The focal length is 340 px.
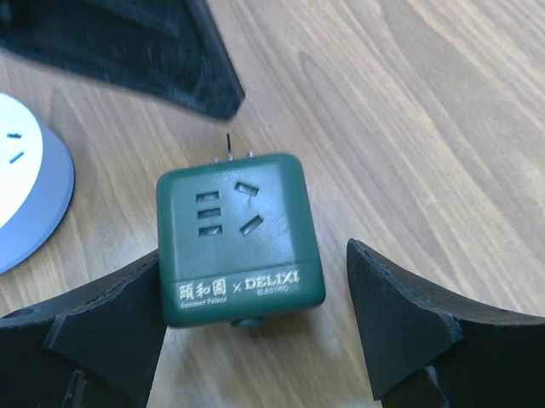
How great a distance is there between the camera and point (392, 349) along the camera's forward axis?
0.09m

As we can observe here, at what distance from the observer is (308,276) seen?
0.11m

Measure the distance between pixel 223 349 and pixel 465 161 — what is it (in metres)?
0.16

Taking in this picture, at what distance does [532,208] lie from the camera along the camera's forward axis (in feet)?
0.55

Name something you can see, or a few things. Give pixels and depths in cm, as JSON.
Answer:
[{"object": "round socket", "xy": [25, 195], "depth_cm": 15.5}, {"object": "wooden table", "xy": [443, 110], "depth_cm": 19.0}, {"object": "green cube", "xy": [236, 229], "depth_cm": 11.6}]

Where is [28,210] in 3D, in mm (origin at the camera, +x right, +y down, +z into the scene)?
(-116, 2, 157)

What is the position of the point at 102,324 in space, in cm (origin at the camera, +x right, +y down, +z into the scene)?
(-4.4, 3.0, 8.5)

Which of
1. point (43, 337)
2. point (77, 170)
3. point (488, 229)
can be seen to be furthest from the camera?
point (77, 170)

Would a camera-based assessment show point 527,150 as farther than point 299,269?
Yes

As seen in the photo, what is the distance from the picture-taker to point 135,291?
106 millimetres

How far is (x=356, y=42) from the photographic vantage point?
20.8 centimetres

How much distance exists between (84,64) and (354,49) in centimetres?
15.8

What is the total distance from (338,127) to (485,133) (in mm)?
81

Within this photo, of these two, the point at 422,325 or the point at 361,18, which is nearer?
the point at 422,325

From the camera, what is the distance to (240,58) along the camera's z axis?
210 millimetres

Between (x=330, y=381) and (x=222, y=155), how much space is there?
0.13 metres

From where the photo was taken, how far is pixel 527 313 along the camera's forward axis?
6.03 inches

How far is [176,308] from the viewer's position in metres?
0.11
